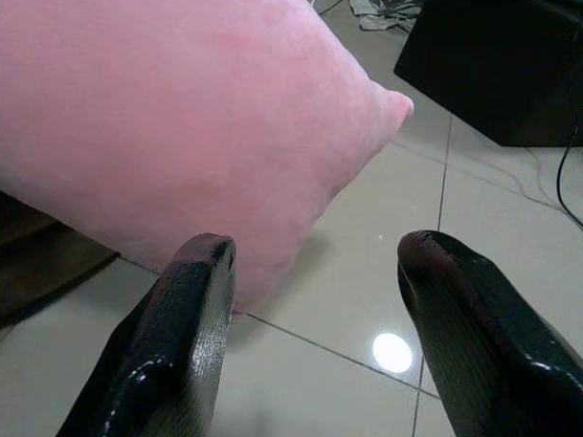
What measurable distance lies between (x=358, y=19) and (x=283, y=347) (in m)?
1.205

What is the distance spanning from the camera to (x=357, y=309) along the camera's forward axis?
0.640m

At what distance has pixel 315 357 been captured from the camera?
1.888 ft

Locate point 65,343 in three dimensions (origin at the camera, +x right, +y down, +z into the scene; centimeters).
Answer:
(-29.4, 16.3, 50.5)

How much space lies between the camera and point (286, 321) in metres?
0.599

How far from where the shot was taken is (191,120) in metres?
0.225

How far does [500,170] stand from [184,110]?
943 millimetres

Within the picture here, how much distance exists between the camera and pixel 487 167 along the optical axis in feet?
3.151

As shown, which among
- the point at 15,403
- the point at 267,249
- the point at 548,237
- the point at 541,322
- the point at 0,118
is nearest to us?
the point at 541,322

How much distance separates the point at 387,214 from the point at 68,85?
0.667 m

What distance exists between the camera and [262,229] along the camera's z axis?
0.280 metres

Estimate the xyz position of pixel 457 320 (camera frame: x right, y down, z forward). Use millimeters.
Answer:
(30, 19, 72)

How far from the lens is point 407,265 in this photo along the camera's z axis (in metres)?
0.098

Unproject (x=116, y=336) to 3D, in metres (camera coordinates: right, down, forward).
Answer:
(-0.028, 0.018, 0.061)

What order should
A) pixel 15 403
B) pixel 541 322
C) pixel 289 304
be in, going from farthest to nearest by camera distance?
pixel 289 304
pixel 15 403
pixel 541 322

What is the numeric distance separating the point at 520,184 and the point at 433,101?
0.333 metres

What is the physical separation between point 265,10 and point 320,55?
0.048 metres

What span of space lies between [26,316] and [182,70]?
0.471 m

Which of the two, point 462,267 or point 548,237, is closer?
point 462,267

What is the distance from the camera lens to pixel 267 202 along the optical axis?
272 mm

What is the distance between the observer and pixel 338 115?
0.285 meters

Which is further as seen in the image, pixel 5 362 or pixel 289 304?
pixel 289 304

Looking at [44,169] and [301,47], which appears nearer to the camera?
[44,169]
